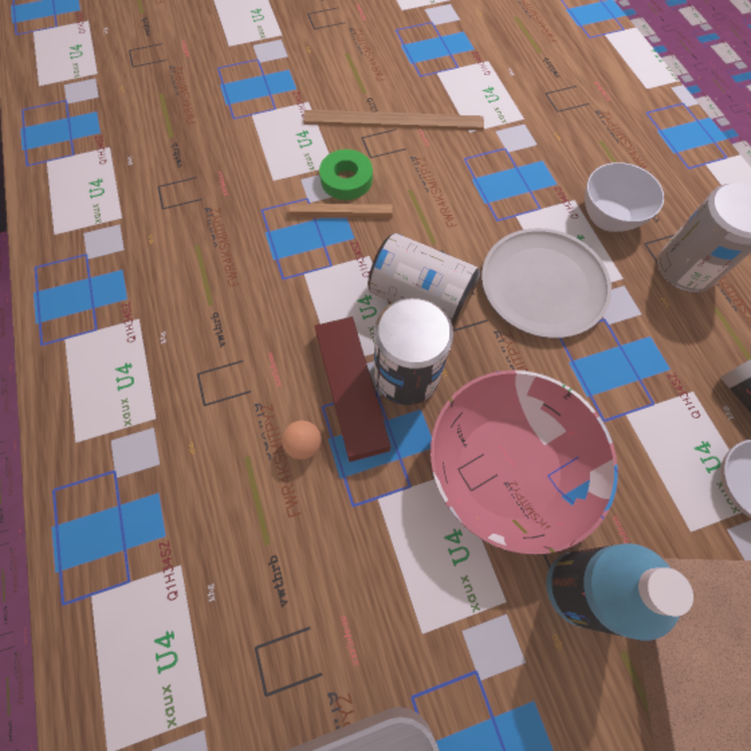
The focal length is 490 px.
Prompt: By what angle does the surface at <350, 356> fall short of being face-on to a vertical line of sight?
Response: 0 degrees

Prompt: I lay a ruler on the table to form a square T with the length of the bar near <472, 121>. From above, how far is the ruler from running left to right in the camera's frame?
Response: 88 degrees

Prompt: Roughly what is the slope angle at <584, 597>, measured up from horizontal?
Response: 90 degrees

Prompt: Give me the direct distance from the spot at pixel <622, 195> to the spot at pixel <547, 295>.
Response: 7 in

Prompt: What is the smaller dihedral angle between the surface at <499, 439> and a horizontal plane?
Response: 0 degrees

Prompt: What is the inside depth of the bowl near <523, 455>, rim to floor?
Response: 2 in

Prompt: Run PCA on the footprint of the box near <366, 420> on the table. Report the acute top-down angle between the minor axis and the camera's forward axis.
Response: 75 degrees

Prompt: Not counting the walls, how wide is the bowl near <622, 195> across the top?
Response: 4 in

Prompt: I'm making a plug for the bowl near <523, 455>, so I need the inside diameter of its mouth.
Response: 7 in

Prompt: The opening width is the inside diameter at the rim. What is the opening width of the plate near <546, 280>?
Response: 6 in

